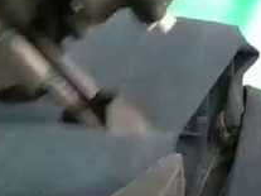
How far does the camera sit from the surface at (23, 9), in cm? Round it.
approximately 17 centimetres
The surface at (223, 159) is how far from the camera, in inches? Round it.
approximately 13 inches
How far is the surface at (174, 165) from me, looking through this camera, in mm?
approximately 96 millimetres
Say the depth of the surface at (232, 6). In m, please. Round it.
approximately 0.48 metres
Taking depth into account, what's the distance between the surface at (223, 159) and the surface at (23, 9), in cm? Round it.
approximately 21 centimetres
